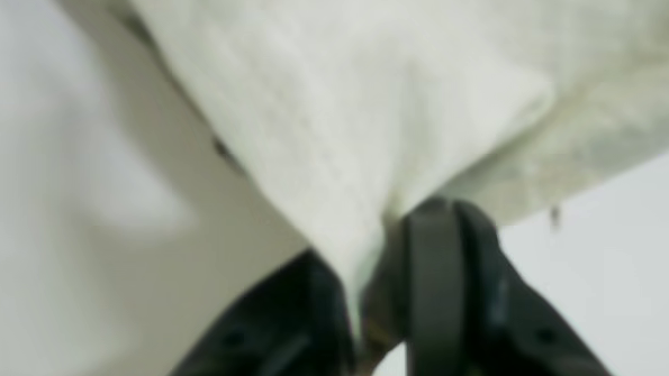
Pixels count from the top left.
Q: Is the spot at (x=294, y=359) in excess of 10 cm from the lens? Reply YES or NO.
A: NO
Q: Between the spot at (x=515, y=161) and the spot at (x=97, y=254), which is further from where the shot was taken?
A: spot at (x=97, y=254)
Q: Quick sanity check: the spot at (x=107, y=192) more than 30 cm out from the camera? Reply YES or NO.
A: NO
